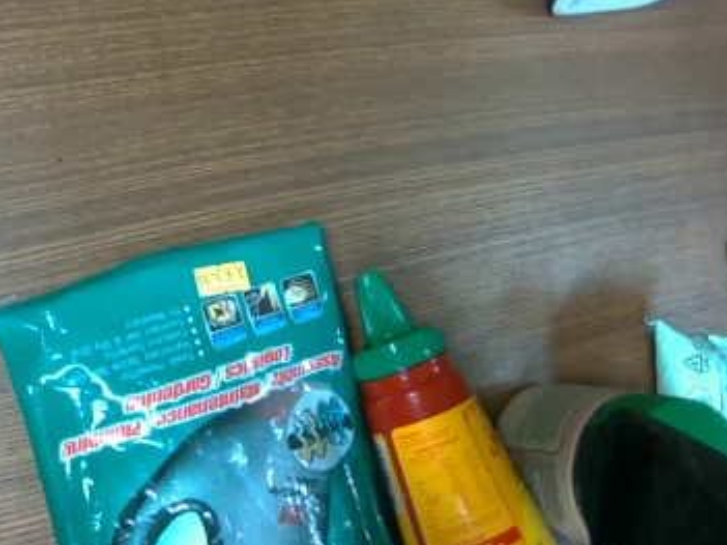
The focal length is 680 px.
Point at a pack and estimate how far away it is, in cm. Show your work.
Position in the image: (179, 361)
Opposite edges: (39, 469), (356, 395)
Size in pixels = sqrt((356 - 39)^2 + (469 - 395)^2) = 326 px
Physical size: about 12.7 cm
Distance = focal length * physical size / size in pixels = 680 * 12.7 / 326 = 26.5 cm
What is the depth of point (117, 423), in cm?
25.4
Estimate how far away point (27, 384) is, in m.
0.252
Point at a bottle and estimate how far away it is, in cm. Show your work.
Position in the image: (464, 506)
Opposite edges: (384, 466), (484, 412)
Size in pixels = sqrt((484 - 384)^2 + (466 - 412)^2) = 114 px
Physical size: about 4.6 cm
Distance = focal length * physical size / size in pixels = 680 * 4.6 / 114 = 27.4 cm
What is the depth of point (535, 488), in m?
0.273
